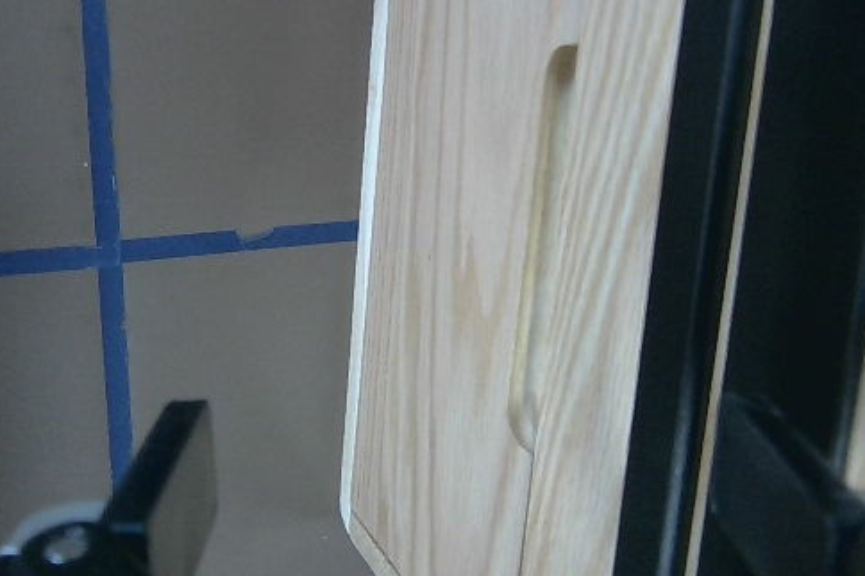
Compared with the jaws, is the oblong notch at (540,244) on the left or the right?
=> Right
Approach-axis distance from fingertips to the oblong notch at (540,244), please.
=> 4 inches
